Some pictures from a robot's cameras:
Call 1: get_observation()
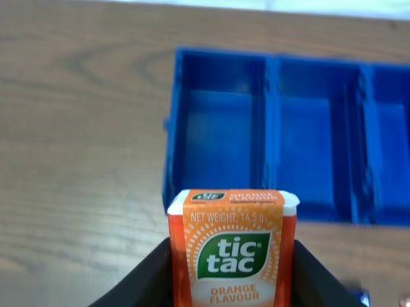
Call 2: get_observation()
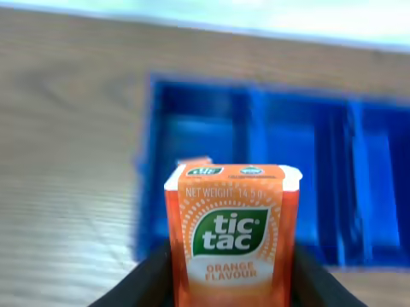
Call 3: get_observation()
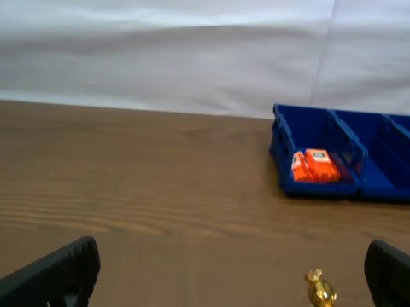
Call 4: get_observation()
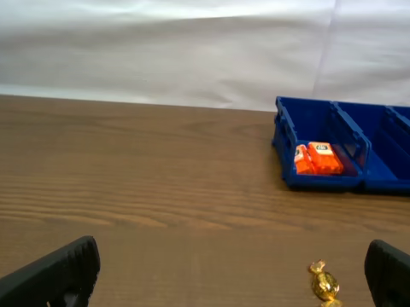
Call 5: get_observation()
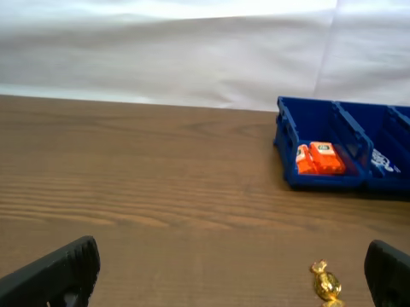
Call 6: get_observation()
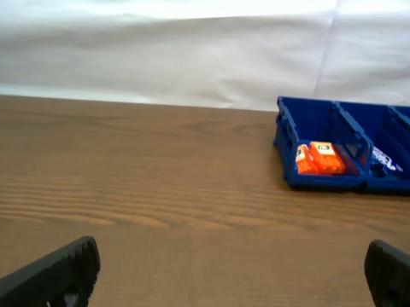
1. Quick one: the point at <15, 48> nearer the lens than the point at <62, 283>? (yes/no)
No
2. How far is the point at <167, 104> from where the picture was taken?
0.606 m
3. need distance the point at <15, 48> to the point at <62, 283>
0.629 m
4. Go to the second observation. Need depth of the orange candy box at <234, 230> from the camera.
0.074 m
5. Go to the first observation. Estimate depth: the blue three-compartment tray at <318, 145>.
0.338 m
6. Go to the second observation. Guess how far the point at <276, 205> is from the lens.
0.072 m
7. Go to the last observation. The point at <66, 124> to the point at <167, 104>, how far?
0.199 m
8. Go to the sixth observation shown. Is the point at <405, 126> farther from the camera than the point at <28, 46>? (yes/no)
No
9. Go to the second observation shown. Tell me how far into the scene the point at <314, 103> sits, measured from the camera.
0.264 m
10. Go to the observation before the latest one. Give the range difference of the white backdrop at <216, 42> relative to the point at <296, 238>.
0.221 m
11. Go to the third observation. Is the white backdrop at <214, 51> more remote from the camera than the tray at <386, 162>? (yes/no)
Yes
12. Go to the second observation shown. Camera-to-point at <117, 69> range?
0.338 m
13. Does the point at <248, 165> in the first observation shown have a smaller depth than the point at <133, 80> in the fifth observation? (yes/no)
Yes
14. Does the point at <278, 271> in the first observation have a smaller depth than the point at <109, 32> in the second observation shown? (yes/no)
Yes
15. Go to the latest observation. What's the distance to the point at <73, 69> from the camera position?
0.578 m
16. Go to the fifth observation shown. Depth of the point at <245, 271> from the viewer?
0.273 m
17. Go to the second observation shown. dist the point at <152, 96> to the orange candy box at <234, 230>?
0.192 m
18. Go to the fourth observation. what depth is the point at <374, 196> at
0.374 m
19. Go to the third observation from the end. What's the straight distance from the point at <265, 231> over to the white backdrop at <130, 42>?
0.434 m
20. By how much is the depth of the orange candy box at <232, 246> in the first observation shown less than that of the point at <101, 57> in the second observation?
0.266 m
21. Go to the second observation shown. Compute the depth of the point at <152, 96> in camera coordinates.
0.245 m
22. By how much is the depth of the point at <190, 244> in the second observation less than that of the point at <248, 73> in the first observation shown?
0.231 m
